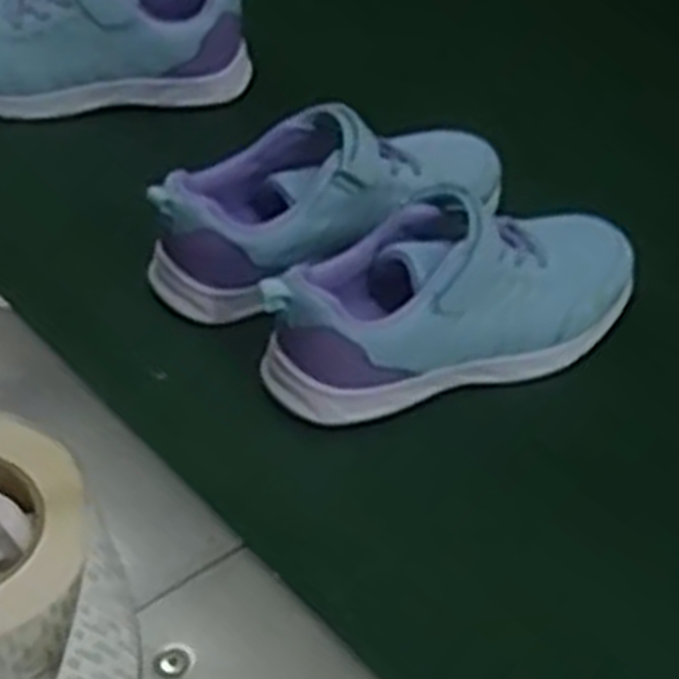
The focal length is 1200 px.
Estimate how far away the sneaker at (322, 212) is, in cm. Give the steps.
Edge pixels: (150, 286), (484, 138)
Actual span parallel to the image plane ≈ 20.7 cm
Span in pixels = √((484 − 150)² + (286 − 138)²) = 365 px
Depth = focal length × actual span ÷ span in pixels = 1200 × 20.7 ÷ 365 = 68.1 cm
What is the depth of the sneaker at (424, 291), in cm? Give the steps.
Edge pixels: (259, 361), (635, 265)
Actual span parallel to the image plane ≈ 20.4 cm
Span in pixels = √((635 − 259)² + (361 − 265)²) = 388 px
Depth = focal length × actual span ÷ span in pixels = 1200 × 20.4 ÷ 388 = 63.1 cm
